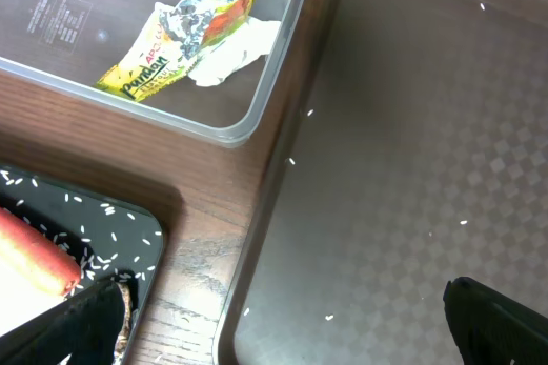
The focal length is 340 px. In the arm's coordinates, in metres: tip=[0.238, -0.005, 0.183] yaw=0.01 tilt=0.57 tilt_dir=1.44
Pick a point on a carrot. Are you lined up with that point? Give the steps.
Carrot: pixel (24, 248)
Spot straight below the gripper: (263, 240)
Offset right in the image ≈ -0.173 m
Offset up in the image ≈ -0.005 m
Image right, in the arm's axes = (cos(yaw), sin(yaw)) = (cos(0.01), sin(0.01)) = (1.000, 0.010)
Image up, in the arm's axes = (-sin(yaw), cos(yaw)) = (-0.010, 1.000)
Move = offset right × image right + offset up × image up = -0.173 × (1.000, 0.010) + (-0.005) × (-0.010, 1.000) = (-0.173, -0.007) m
Goal = tip + move = (0.238, -0.005) + (-0.173, -0.007) = (0.065, -0.012) m
Length of the move = √((-0.173)² + (-0.007)²) = 0.173 m
Lined up (within 0.02 m)? 0.173 ≥ 0.02, so no
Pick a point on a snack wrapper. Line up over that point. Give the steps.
Snack wrapper: pixel (185, 28)
Spot straight below the gripper: (263, 240)
Offset right in the image ≈ -0.062 m
Offset up in the image ≈ 0.161 m
Image right, in the arm's axes = (cos(yaw), sin(yaw)) = (cos(0.01), sin(0.01)) = (1.000, 0.010)
Image up, in the arm's axes = (-sin(yaw), cos(yaw)) = (-0.010, 1.000)
Move = offset right × image right + offset up × image up = -0.062 × (1.000, 0.010) + 0.161 × (-0.010, 1.000) = (-0.064, 0.160) m
Goal = tip + move = (0.238, -0.005) + (-0.064, 0.160) = (0.174, 0.155) m
Length of the move = √((-0.064)² + 0.160²) = 0.172 m
Lined up already (within 0.02 m)? 0.172 ≥ 0.02, so no
